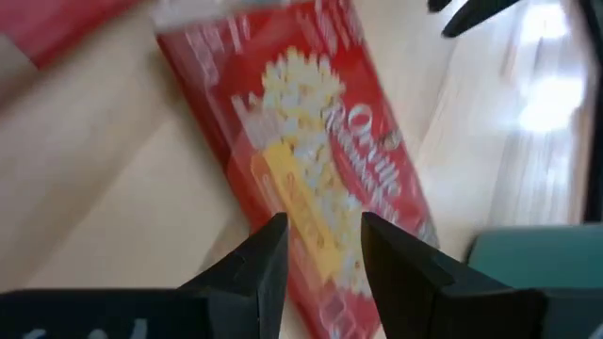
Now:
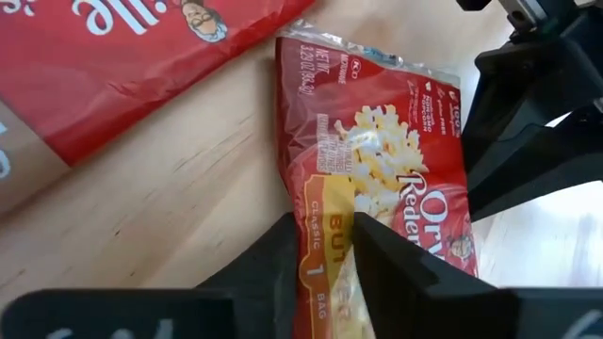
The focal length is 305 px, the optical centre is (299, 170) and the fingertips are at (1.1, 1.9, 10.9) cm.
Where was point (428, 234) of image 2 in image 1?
[363, 146]
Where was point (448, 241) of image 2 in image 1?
[380, 141]
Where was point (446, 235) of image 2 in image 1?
[377, 137]
